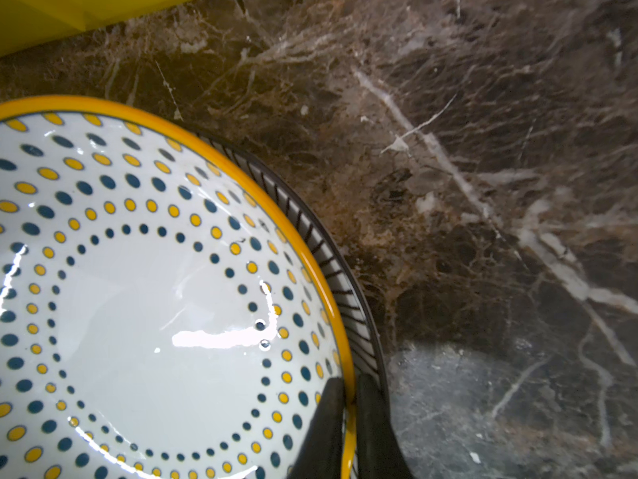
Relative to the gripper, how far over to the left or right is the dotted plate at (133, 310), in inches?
4.2 in to the left
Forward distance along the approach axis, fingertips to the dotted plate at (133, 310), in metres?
0.043 m
